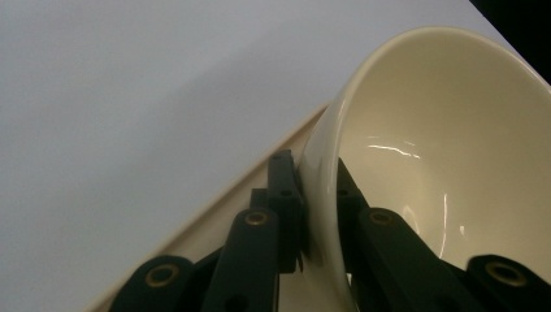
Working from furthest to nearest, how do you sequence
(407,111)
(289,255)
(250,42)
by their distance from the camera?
(250,42)
(407,111)
(289,255)

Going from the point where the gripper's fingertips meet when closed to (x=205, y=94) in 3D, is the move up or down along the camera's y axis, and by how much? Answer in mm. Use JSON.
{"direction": "up", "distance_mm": 38}

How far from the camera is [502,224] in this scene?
0.399 feet

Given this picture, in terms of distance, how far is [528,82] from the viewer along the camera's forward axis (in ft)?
0.34

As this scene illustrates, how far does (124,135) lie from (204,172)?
0.04m

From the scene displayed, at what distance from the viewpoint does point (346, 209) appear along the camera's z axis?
7.3cm

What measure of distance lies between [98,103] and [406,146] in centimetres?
14.1

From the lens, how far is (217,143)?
132 millimetres

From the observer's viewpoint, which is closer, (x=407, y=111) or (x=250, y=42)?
(x=407, y=111)

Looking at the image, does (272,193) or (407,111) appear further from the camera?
(407,111)

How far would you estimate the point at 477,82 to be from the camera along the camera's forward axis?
0.11m

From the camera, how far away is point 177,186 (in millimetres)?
119

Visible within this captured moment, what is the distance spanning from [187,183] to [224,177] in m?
0.02

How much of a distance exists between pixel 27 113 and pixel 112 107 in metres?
0.03

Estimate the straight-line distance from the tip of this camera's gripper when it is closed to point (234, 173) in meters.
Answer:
0.03

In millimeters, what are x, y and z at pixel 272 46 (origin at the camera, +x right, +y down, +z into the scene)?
(-2, -63, 162)

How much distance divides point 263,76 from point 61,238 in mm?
114

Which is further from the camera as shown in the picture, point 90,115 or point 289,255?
point 90,115

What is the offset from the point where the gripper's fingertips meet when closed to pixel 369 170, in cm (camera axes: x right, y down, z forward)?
(3.5, 0.0, 2.2)

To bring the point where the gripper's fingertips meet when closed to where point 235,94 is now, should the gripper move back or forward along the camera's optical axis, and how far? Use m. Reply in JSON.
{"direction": "forward", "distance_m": 0.030}

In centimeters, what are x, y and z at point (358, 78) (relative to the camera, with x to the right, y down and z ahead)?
(2.4, -2.2, 8.1)

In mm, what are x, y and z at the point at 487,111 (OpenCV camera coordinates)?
(89, -19, 118)

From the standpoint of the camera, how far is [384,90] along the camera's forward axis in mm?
115

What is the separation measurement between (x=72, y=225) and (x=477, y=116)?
169 mm

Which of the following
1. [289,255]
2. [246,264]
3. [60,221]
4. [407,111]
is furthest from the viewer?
[407,111]

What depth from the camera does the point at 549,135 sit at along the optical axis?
0.10 metres

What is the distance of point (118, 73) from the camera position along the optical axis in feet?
0.41
